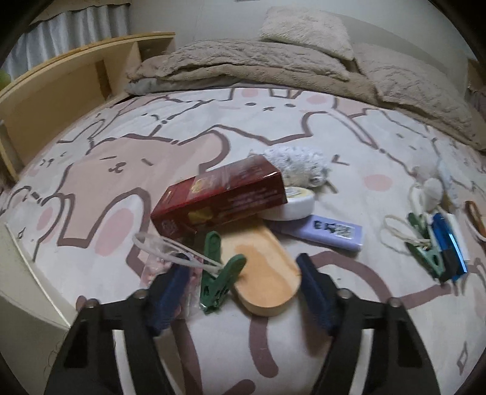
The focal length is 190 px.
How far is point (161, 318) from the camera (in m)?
0.066
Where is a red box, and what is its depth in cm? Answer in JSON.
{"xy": [219, 197], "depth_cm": 11.1}
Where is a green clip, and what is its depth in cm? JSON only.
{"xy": [219, 280], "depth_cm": 9.9}
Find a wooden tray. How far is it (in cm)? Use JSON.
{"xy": [263, 268], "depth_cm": 10.6}
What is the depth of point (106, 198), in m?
0.196
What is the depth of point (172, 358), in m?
0.085
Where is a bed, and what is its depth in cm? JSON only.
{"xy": [334, 145], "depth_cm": 22.5}
